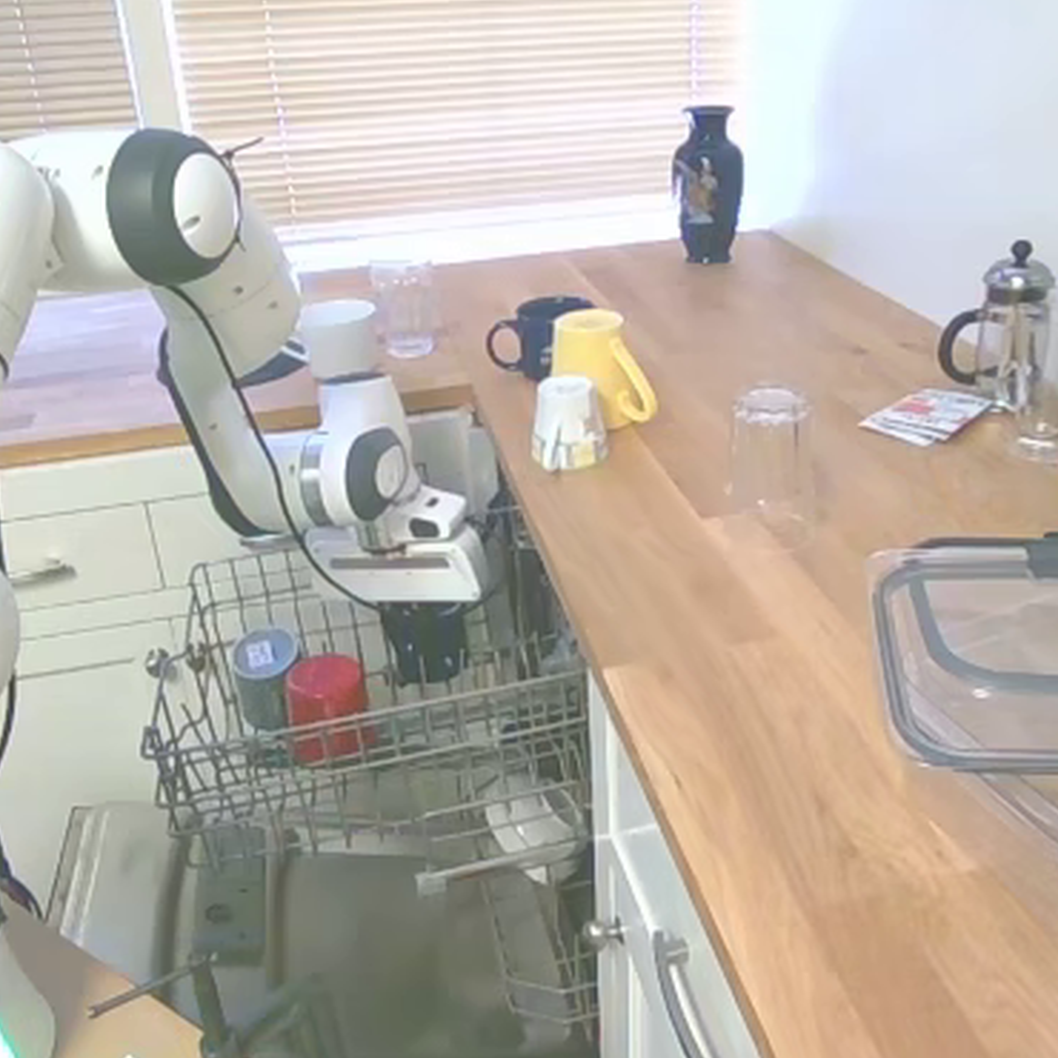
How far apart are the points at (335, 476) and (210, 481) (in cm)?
12.2
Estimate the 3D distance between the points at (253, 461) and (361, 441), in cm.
10.6
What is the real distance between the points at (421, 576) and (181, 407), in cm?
32.9
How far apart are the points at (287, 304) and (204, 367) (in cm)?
9.4
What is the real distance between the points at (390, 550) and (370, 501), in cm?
13.9
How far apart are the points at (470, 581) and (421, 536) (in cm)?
7.2
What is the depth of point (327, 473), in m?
1.038
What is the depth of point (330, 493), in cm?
104.0
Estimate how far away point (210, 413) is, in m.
0.989
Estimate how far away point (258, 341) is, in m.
0.894
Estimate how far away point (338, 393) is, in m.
1.102
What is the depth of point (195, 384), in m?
0.948
